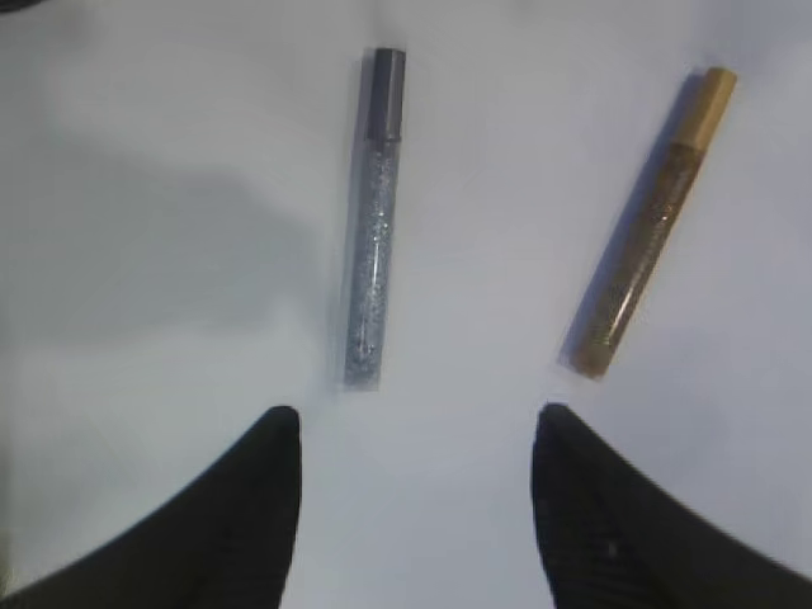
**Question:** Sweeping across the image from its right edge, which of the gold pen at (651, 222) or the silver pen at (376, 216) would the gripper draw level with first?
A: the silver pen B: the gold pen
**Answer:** B

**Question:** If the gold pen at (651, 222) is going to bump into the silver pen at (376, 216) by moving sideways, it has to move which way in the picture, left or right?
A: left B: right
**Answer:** A

